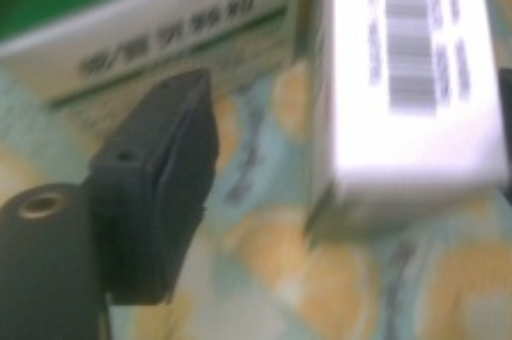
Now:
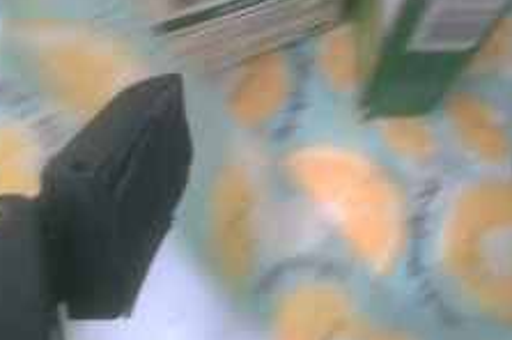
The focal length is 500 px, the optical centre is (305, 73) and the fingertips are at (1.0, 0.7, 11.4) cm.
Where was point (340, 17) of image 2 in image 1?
[294, 55]
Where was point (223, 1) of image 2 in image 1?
[142, 61]
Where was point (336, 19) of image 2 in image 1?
[290, 58]
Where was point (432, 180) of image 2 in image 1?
[406, 242]
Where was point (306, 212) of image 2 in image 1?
[265, 297]
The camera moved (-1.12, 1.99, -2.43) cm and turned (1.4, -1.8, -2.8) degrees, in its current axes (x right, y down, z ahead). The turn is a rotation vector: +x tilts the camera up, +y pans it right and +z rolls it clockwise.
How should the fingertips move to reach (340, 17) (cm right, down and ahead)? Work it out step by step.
In image 1: (294, 55)
Lens distortion: small
With the camera's turn undone = (294, 55) rotated by (-1.4, 1.8, 2.8) degrees = (310, 67)
Shift in y = 67 - 17 = 50 px
Pixels from centre = 67 - 73 = -6 px
Depth = (focal length * move down - pixels from centre * move ahead) / shift = (500 * 1.99 - (-6) * (-2.43)) / 50 = (995 - 14.58) / 50 = 980.42 / 50 = 19.6 cm
Right of the camera = (x - centre x) * depth / focal length = (340 - 305) * 19.6 / 500 = 1.4 cm
Down from the camera = (y - centre y) * depth / focal length = (17 - 73) * 19.6 / 500 = -2.2 cm
Offset = (right, down, depth) - fingertips = (1.4, -2.2, 19.6) - (1.0, 0.7, 11.4) = (0.4, -2.9, 8.2) cm
Between the fingers? no
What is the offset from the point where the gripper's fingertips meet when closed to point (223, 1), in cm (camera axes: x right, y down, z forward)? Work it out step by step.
In image 1: (142, 61)
Lens distortion: small
With the camera's turn undone = (142, 61) rotated by (-1.4, 1.8, 2.8) degrees = (160, 66)
Shift in y = 66 - 1 = 65 px
Pixels from centre = 66 - 73 = -7 px
Depth = (focal length * move down - pixels from centre * move ahead) / shift = (500 * 1.99 - (-7) * (-2.43)) / 65 = (995 - 17.01) / 65 = 977.99 / 65 = 15.0 cm
Right of the camera = (x - centre x) * depth / focal length = (223 - 305) * 15.0 / 500 = -2.5 cm
Down from the camera = (y - centre y) * depth / focal length = (1 - 73) * 15.0 / 500 = -2.2 cm
Offset = (right, down, depth) - fingertips = (-2.5, -2.2, 15.0) - (1.0, 0.7, 11.4) = (-3.5, -2.9, 3.6) cm
Between the fingers? no
